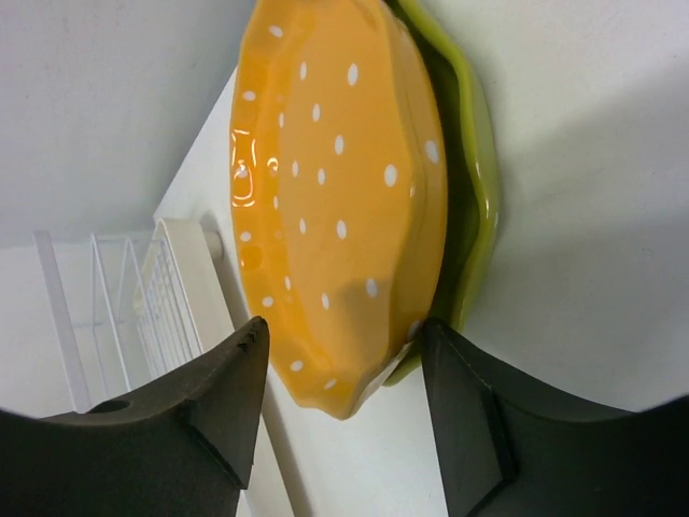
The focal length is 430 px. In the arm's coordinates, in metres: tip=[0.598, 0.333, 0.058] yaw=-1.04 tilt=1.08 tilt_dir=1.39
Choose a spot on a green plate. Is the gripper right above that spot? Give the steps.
Green plate: at (475, 162)
Where the gripper would land: (375, 319)
Offset right in the image ≈ 0.023 m
Offset up in the image ≈ 0.056 m
Image right, in the arm's axes = (cos(yaw), sin(yaw)) = (cos(-1.04), sin(-1.04)) = (0.506, -0.862)
Image up, in the arm's axes = (-sin(yaw), cos(yaw)) = (0.862, 0.506)
Move = offset right × image right + offset up × image up = 0.023 × (0.506, -0.862) + 0.056 × (0.862, 0.506) = (0.060, 0.009) m
Target = tip + move = (0.598, 0.333) + (0.060, 0.009) = (0.658, 0.342) m
Distance to move = √(0.060² + 0.009²) = 0.061 m
Lined up (within 0.02 m)? 0.061 ≥ 0.02, so no
